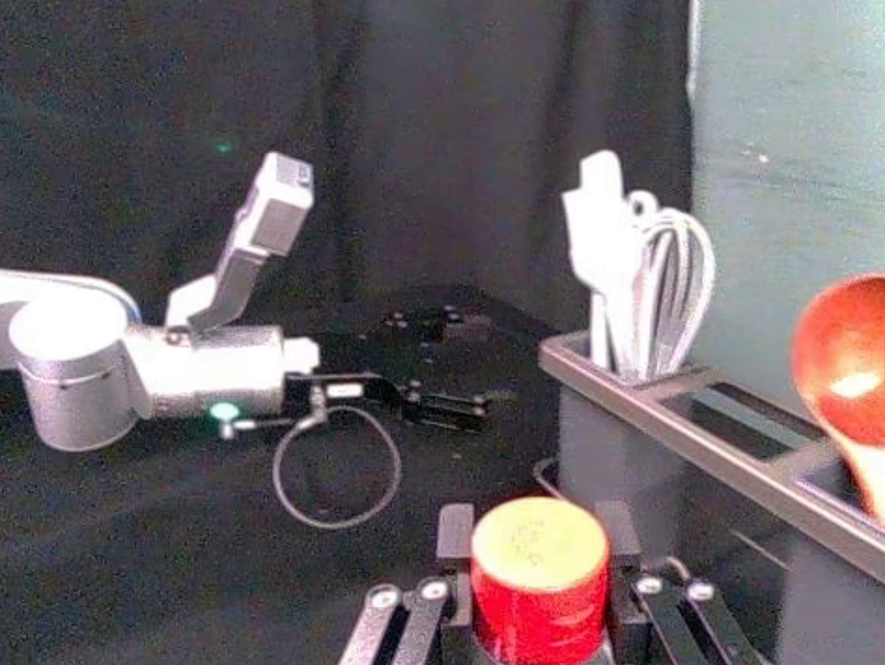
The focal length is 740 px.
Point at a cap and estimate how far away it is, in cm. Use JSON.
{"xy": [540, 583], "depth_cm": 14.1}
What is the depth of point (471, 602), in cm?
15.4
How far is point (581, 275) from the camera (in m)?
0.38
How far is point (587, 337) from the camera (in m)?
0.41
